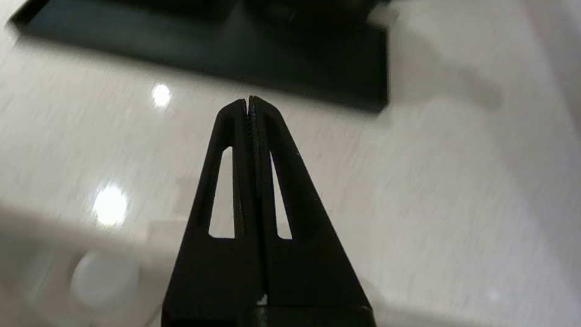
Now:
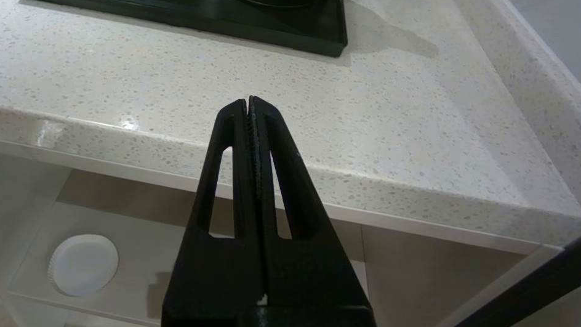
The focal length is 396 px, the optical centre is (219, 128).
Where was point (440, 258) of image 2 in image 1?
hidden
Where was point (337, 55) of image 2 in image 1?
[377, 111]
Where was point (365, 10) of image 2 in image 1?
[415, 38]
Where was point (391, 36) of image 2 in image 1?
[445, 76]
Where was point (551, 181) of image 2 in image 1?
out of view
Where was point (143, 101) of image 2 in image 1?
[145, 191]
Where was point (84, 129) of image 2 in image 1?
[77, 230]
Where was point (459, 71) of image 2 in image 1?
[527, 129]
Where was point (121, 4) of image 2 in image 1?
[126, 48]
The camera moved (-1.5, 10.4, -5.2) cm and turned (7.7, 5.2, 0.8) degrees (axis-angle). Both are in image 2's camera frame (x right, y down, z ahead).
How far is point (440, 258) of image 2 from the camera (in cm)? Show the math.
Same point in image 1: hidden, so can't triangulate
Depth by eye: about 46.2 cm
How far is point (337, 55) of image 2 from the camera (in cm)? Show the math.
Same point in image 1: (377, 111)
Lens distortion: small
With the camera's turn undone = (377, 111) rotated by (-7.7, -5.2, -0.8) degrees = (337, 162)
Parallax in y = 162 - 55 = 107 px
Pixels from centre = 162 - 128 = 34 px
Depth = (focal length * move down - pixels from centre * move ahead) / parallax = (396 * 10.4 - 34 * (-5.2)) / 107 = (4118.4 - (-176.8)) / 107 = 4295.2 / 107 = 40.1 cm
